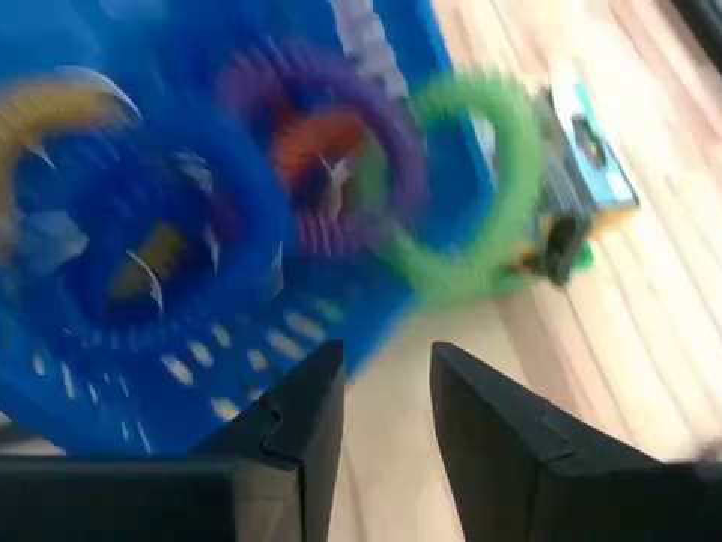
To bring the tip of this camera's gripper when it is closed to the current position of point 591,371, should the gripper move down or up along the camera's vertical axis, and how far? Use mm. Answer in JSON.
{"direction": "down", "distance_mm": 42}

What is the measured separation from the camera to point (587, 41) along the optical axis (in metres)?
0.426

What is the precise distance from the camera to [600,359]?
0.998 ft

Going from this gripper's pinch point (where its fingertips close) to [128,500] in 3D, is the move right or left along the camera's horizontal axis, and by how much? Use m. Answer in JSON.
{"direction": "left", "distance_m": 0.025}

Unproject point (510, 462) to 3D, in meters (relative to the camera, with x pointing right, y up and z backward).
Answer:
(0.020, -0.026, -0.066)

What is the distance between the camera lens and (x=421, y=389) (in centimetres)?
28.2

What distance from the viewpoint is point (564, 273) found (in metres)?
0.220

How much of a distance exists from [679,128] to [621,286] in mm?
165

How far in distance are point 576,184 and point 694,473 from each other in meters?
0.216

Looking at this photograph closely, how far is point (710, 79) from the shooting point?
42.6 cm

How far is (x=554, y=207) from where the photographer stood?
0.754 ft

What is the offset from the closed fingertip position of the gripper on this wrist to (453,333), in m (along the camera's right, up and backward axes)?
(0.048, -0.019, -0.189)

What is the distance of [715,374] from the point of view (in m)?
0.310

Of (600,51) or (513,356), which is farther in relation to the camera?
(600,51)

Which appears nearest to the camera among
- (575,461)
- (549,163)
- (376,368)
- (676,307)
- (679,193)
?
(575,461)

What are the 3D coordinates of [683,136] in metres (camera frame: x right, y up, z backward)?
(0.259, 0.108, -0.394)

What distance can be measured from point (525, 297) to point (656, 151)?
0.180 meters

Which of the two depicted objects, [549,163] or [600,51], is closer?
[549,163]

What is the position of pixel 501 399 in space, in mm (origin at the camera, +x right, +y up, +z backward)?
(22, -20, -75)

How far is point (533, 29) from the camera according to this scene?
424 mm

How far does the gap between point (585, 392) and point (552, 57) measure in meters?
0.279

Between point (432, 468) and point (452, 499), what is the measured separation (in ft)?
0.059

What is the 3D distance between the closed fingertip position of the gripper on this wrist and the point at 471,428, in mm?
32

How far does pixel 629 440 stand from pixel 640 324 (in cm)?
7.6

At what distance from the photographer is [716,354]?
0.316 metres

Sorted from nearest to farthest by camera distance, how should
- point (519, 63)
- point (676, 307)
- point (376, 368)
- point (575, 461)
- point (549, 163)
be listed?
point (575, 461) < point (549, 163) < point (376, 368) < point (676, 307) < point (519, 63)
